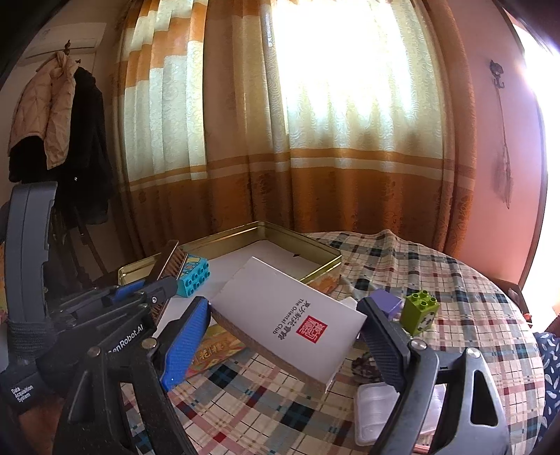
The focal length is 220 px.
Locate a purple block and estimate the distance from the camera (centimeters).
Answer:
(386,300), 23.6 centimeters

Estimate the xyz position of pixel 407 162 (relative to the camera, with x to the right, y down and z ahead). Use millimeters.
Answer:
(405, -253, 578)

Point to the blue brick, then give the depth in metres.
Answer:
(194, 275), 0.284 metres

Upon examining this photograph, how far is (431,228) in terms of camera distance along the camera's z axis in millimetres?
566

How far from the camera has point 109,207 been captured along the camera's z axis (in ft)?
4.27

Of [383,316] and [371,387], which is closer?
[383,316]

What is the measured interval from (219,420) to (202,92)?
2.969ft

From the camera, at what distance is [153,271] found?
0.560ft

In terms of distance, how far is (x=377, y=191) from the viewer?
61.6 centimetres

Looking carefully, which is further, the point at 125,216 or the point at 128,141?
the point at 125,216

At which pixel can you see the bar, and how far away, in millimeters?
(173, 261), 185 millimeters

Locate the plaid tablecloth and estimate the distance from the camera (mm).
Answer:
[455,280], 257 mm

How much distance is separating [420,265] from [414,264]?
0.01 m

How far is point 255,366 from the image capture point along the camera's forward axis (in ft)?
0.62

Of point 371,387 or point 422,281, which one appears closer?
point 371,387

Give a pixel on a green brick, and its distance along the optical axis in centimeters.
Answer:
(420, 311), 18.5 centimeters

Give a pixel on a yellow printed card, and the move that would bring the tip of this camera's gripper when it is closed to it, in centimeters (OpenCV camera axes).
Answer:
(217, 350), offset (-6.4, 6.8, 5.2)

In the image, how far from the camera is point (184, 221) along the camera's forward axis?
1041 millimetres

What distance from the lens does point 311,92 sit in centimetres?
59.3

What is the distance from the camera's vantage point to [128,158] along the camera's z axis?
3.476ft

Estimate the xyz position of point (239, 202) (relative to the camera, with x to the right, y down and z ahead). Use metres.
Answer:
(-0.165, -0.149, 0.802)

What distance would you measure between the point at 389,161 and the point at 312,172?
0.857 feet

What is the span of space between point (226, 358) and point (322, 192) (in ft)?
2.05
